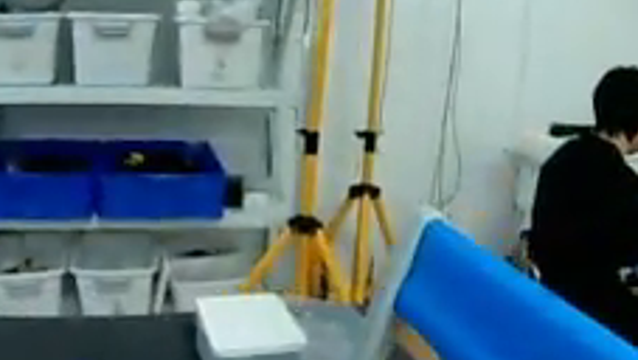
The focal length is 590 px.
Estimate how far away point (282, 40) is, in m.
2.302
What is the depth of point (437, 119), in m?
2.714
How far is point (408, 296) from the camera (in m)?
0.395
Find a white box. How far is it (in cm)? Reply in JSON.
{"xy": [111, 43], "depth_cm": 175.6}
